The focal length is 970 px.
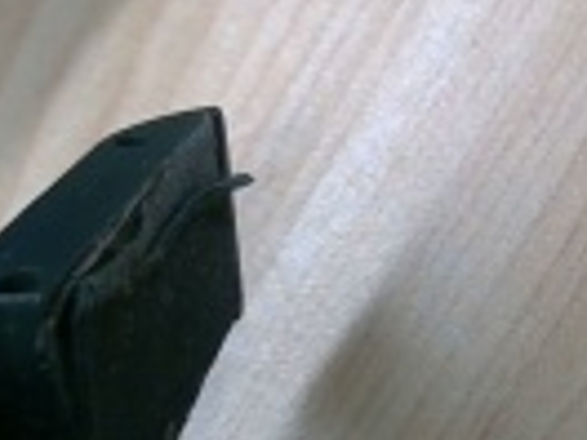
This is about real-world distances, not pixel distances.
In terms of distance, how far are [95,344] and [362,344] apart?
45 mm

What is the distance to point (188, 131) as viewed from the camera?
3.76 inches

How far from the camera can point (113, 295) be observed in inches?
3.13

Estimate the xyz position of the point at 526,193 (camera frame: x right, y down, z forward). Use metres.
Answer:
(0.028, -0.003, 0.114)

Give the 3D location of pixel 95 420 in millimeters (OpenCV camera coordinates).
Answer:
(-14, 15, 76)

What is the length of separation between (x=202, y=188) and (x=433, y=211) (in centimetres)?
3.3

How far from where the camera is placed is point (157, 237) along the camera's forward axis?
0.09 m

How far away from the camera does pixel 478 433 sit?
10.7 centimetres

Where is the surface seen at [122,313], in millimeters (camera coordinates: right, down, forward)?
(-13, 7, 81)

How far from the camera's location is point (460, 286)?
0.11 meters

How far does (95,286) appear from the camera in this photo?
0.08 meters

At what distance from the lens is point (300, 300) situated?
0.393ft

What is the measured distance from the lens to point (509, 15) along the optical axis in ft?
0.40

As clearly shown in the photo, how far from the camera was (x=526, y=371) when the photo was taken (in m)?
0.11

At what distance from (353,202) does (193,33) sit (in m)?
0.04

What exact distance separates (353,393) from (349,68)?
1.69 inches
